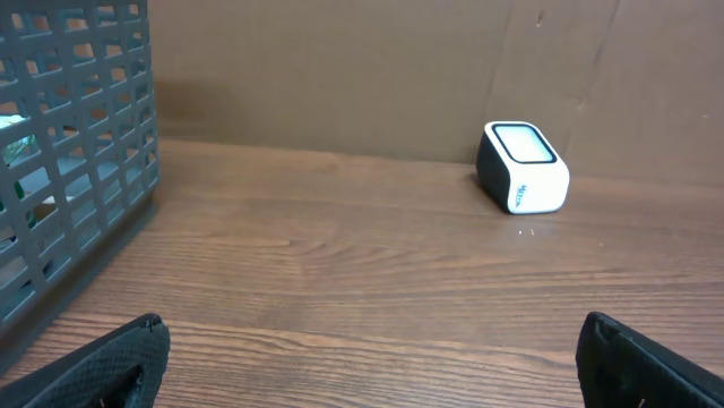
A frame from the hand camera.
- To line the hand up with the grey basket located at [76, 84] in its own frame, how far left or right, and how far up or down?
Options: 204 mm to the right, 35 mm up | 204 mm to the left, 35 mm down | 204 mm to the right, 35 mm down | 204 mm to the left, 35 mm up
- 204 mm to the left, 35 mm up
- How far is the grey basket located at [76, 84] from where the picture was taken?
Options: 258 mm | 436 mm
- 258 mm
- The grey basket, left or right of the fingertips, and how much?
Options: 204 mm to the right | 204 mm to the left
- 204 mm to the left
